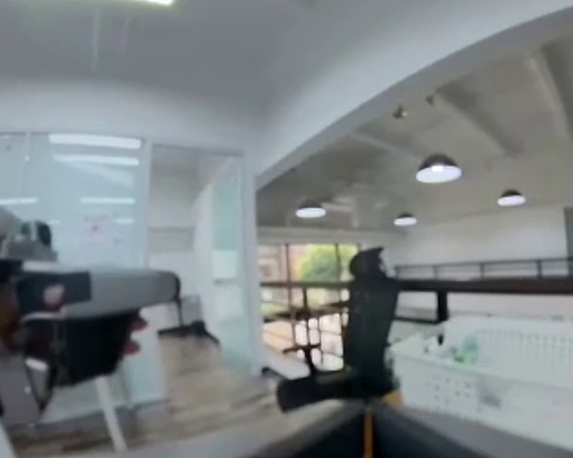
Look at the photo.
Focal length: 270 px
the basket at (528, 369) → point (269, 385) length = 2.6 metres
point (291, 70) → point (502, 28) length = 2.3 metres
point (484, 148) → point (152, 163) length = 6.2 metres
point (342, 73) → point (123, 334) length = 2.3 metres
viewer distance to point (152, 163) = 3.1 metres
